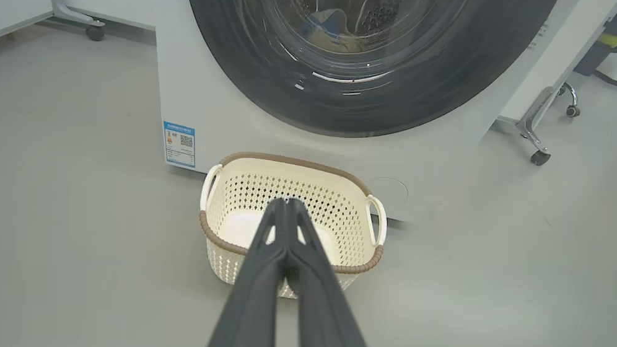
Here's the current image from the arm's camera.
the point at (456, 52) depth (from camera) ... 43.2 centimeters
sensor-to-point at (324, 202) distance ... 62.3 centimeters
greater camera distance (the point at (297, 59), the point at (552, 201)) ... The point at (552, 201)
the point at (51, 54) camera depth ... 91.5 centimeters
range to the point at (174, 80) ... 51.3 centimeters
the point at (456, 52) distance from the point at (174, 80) ... 45.1 centimeters
viewer distance to the point at (183, 278) ... 50.0 centimeters
